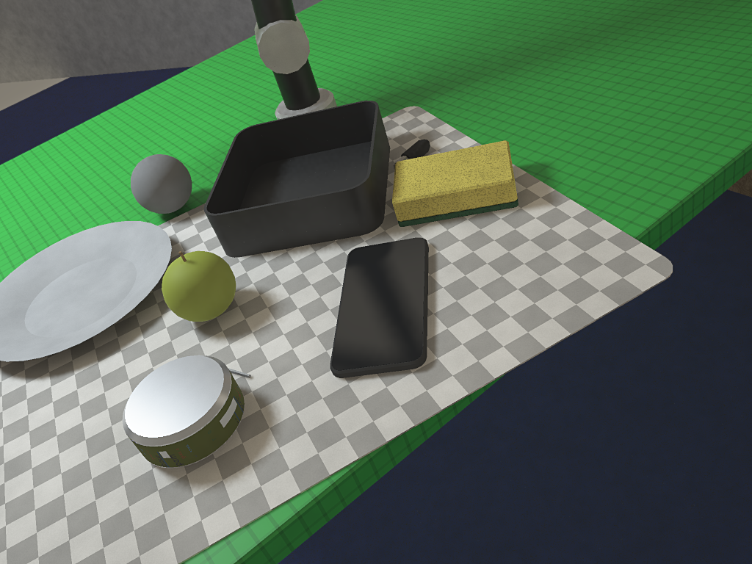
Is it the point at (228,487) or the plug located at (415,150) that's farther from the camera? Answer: The plug located at (415,150).
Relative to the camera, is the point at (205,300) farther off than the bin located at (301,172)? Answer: Nope.
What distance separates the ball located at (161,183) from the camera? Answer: 75.3 cm.
